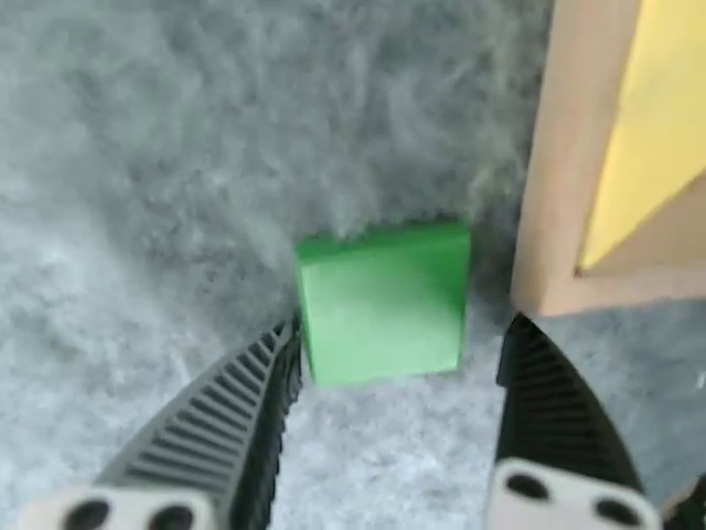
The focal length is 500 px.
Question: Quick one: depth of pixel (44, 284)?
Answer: 103 millimeters.

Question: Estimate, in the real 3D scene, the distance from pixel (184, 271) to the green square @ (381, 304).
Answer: 42 millimeters.

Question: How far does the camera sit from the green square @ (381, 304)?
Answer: 105 millimeters.

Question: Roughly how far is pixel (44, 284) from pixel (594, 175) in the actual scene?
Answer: 111 millimeters.

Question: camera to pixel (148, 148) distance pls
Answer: 92 millimeters.

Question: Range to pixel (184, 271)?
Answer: 106 millimeters.

